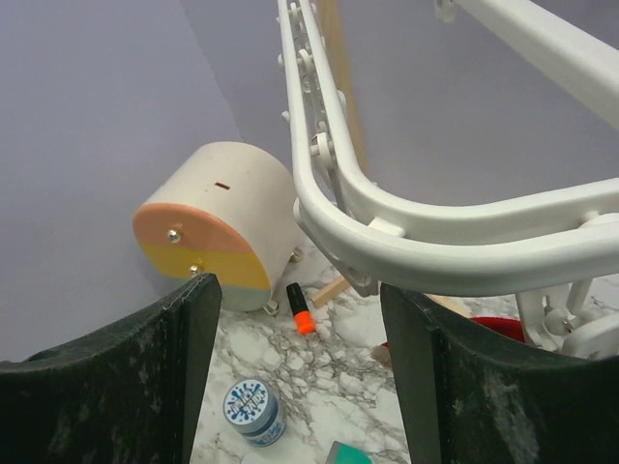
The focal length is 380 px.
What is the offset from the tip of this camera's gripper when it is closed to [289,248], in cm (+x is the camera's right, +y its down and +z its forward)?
(-3.2, 0.4, 48.1)

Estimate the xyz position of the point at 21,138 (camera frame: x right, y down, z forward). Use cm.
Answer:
(-40.6, -13.4, 52.3)

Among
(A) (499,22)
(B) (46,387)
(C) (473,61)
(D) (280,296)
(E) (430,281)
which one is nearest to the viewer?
(B) (46,387)

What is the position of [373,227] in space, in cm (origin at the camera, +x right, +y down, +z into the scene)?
(1.4, -0.2, 8.8)

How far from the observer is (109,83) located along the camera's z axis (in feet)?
1.982

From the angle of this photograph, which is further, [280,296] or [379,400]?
[280,296]

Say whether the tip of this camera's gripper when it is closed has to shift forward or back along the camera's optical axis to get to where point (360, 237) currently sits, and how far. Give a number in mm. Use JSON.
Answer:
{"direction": "back", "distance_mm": 63}

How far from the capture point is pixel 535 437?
0.170ft

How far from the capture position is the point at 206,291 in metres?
0.133

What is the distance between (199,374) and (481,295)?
91mm

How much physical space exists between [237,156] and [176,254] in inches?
7.02

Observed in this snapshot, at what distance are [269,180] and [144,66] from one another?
0.308 m

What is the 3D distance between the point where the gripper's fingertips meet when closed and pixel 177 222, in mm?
420

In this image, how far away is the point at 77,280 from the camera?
0.621 metres

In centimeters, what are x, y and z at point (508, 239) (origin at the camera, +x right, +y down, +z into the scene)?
(4.2, 0.1, 8.1)

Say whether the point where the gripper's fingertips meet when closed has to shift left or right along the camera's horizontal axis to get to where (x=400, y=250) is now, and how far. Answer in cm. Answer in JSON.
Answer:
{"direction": "right", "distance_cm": 2.5}

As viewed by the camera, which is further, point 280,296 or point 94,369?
point 280,296

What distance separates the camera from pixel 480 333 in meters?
0.085

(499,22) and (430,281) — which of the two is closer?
(430,281)

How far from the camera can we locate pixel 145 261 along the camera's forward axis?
0.716 meters

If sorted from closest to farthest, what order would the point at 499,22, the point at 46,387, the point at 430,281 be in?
1. the point at 46,387
2. the point at 430,281
3. the point at 499,22

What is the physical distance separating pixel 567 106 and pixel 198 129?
0.623m

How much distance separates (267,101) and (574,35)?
673 millimetres

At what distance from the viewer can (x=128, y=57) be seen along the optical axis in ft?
2.035

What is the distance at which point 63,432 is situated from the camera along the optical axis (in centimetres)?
6.0

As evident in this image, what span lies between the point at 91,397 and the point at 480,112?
22.80 inches

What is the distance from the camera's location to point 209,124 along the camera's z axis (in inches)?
30.62
